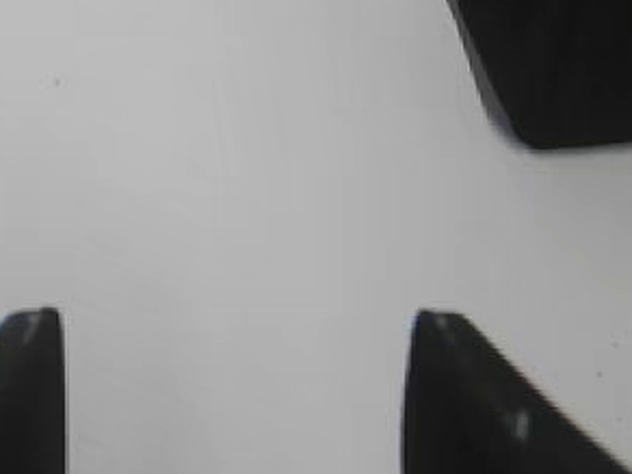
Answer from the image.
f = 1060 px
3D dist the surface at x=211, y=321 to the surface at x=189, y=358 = 0.016 metres
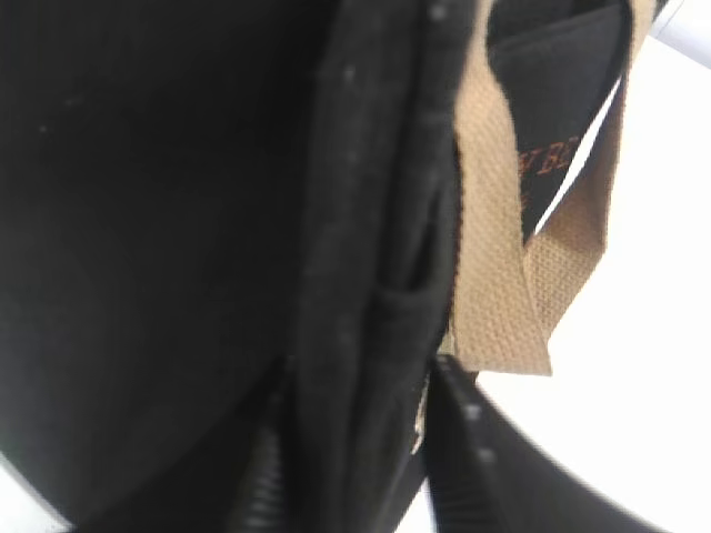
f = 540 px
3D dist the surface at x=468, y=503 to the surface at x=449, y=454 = 0.013 metres
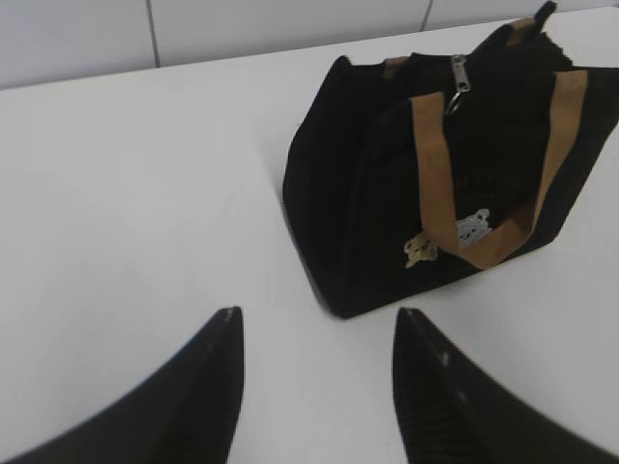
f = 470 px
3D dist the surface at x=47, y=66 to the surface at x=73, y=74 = 0.024 metres
